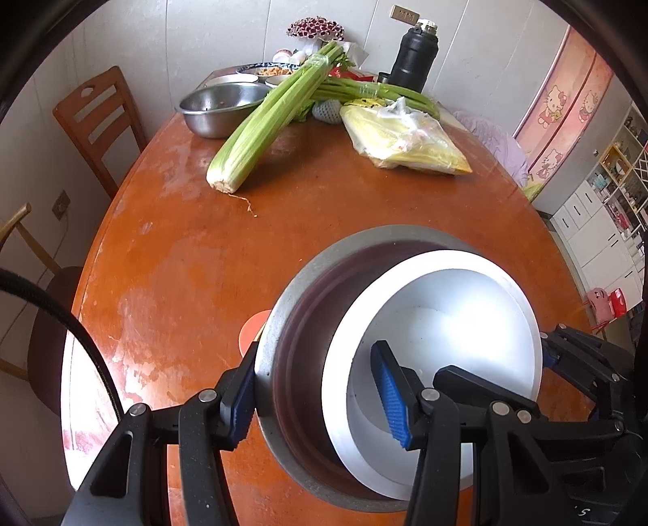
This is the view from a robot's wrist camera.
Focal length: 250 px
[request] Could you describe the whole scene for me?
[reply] A wooden table with a worn, reddish-brown top holds nested bowls, a stalk of celery, a yellowish item in a plastic bag and other kitchen things. Black gripper arms reach in from the bottom of the view around the bowls. Wooden chairs stand to the left, and white drawers and shelves are visible off to the right.
[request] Can you tell me whether the steel bowl at pixel <283, 323> or the white bowl at pixel <441, 323> is closer to the camera?
[reply] the steel bowl
[request] Identify the one closer to the camera: the spot at pixel <191, 302> or the spot at pixel <235, 191>.
[reply] the spot at pixel <191, 302>
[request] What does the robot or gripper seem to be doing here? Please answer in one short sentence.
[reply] It seems to be picking up or placing a white bowl at a larger metal bowl.
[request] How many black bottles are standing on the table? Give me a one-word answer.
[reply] One
